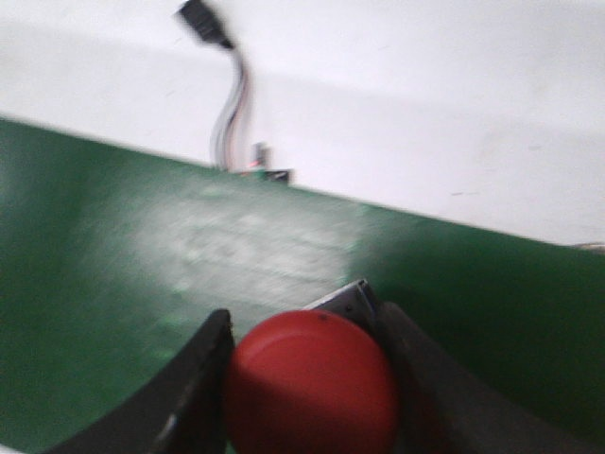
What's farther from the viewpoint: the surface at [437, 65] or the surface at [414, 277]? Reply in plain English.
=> Between the surface at [437, 65] and the surface at [414, 277], the one lying at greater depth is the surface at [437, 65].
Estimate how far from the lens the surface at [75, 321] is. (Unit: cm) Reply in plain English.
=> The distance between the lens and the surface at [75, 321] is 22.4cm.
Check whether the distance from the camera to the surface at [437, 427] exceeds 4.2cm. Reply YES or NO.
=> YES
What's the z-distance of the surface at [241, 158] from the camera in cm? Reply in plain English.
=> The z-distance from the camera to the surface at [241, 158] is 29.5cm.
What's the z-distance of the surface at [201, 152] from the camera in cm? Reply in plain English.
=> The depth at the surface at [201, 152] is 30.0cm.
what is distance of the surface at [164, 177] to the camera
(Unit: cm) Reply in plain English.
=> From the viewpoint of this photo, the surface at [164, 177] is 22.5cm away.
